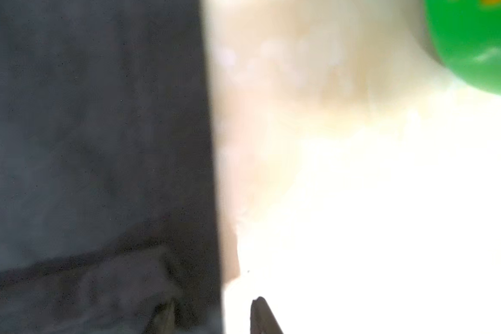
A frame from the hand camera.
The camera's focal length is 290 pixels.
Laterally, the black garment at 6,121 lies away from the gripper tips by 0.057 m left.
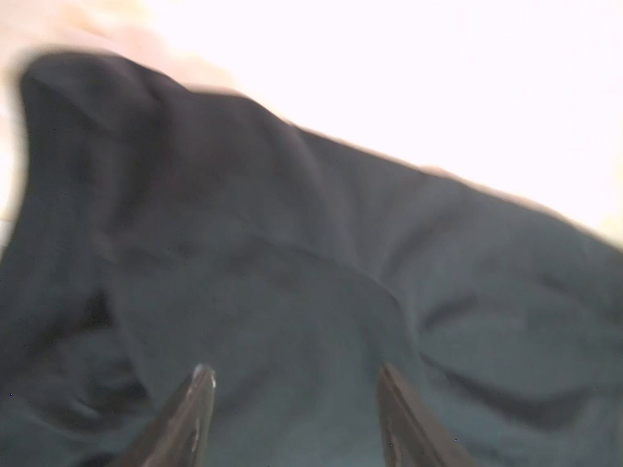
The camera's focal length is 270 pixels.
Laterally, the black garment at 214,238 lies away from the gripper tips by 0.049 m left.
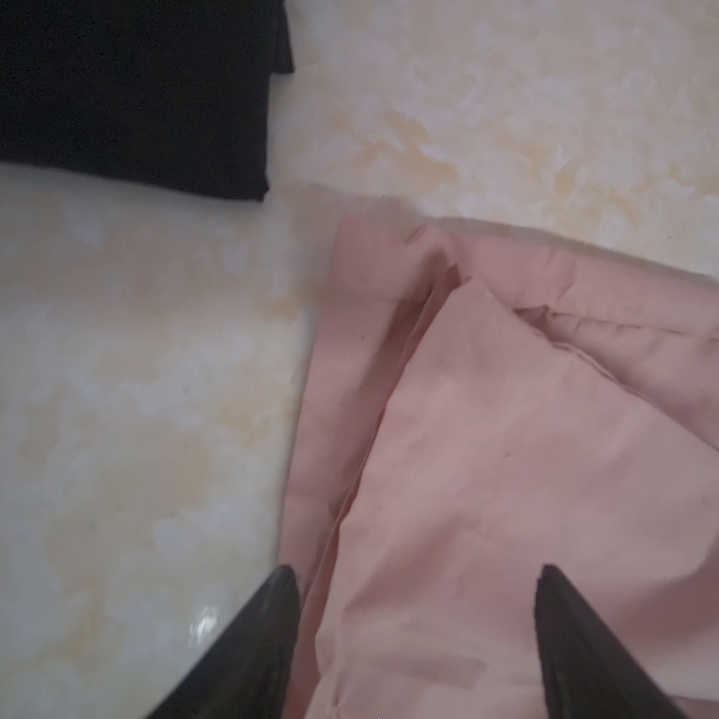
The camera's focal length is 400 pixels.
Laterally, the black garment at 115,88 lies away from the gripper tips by 0.121 m left.
